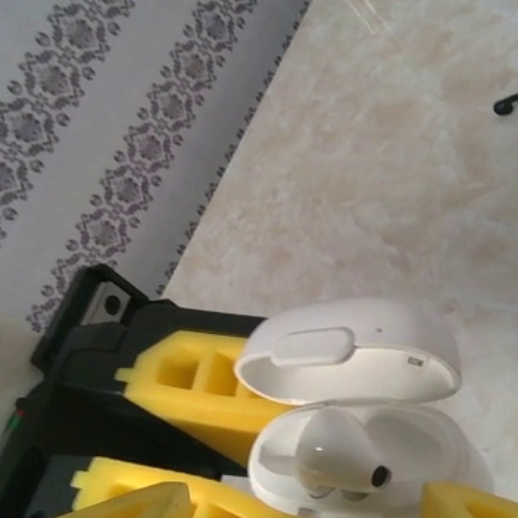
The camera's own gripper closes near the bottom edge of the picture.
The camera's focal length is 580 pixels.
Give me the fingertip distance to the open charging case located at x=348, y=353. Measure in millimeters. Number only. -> 26
